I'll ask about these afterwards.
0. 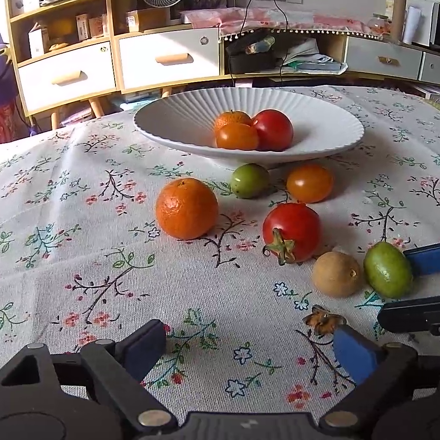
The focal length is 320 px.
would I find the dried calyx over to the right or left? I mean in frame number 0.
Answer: right
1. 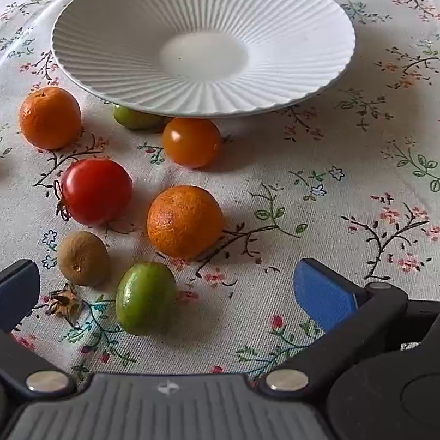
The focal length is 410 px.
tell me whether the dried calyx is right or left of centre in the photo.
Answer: left
